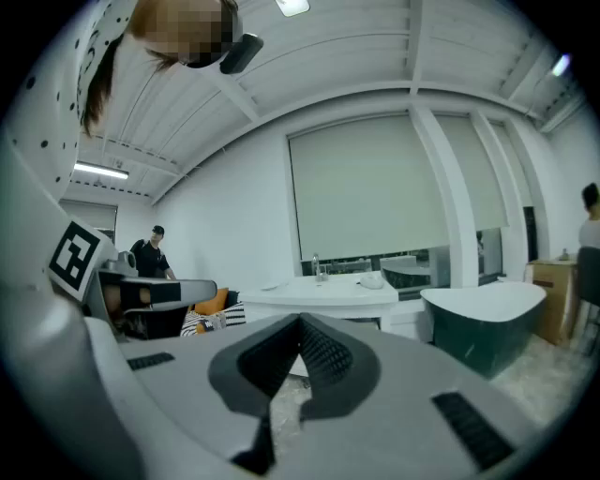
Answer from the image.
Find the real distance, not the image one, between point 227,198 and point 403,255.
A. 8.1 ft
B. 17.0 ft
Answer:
A
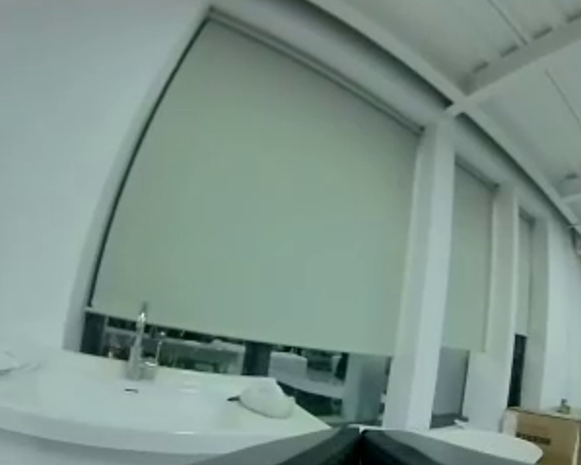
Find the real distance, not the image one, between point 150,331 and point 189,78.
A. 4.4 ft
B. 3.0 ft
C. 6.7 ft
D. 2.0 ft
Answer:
A
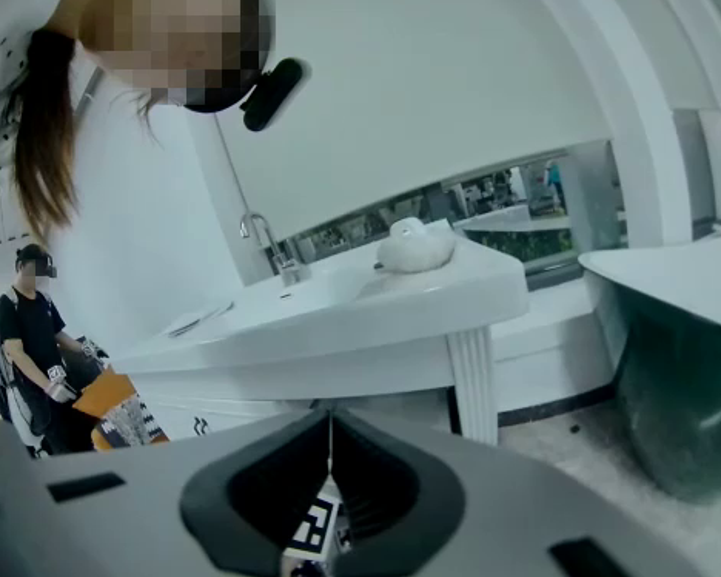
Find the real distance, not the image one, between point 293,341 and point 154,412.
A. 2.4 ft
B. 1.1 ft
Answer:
A
